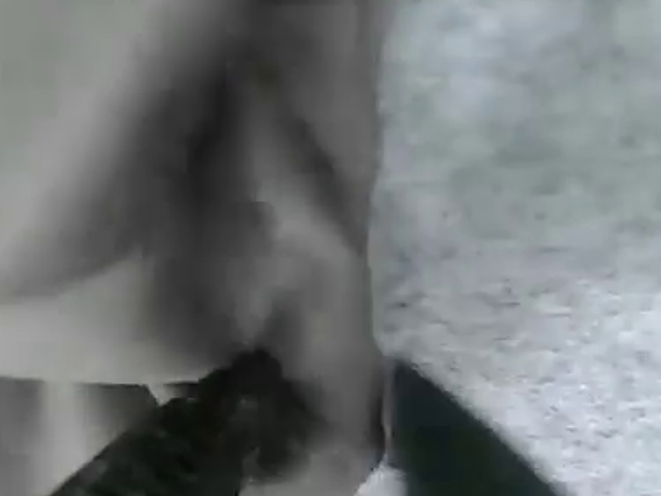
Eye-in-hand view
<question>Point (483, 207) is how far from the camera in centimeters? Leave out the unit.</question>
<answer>12.3</answer>
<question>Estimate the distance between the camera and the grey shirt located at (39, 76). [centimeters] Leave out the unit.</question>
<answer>10.0</answer>
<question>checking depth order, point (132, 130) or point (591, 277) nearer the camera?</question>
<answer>point (132, 130)</answer>
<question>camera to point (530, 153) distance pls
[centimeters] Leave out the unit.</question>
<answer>11.2</answer>
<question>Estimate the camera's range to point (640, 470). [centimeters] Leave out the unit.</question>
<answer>19.3</answer>
